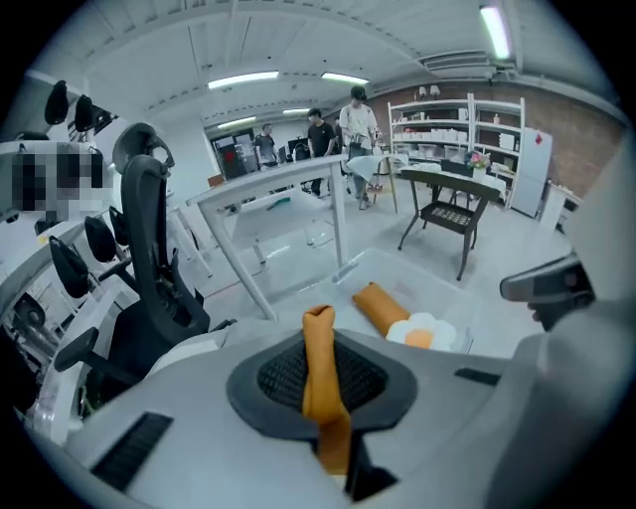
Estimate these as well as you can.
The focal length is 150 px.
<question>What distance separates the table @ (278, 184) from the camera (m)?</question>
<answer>0.49</answer>
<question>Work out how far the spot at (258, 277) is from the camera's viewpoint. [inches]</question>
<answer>50</answer>
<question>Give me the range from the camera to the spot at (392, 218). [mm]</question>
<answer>1732</answer>
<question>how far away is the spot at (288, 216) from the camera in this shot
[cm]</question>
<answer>68</answer>
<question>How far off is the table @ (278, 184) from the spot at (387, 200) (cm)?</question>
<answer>227</answer>
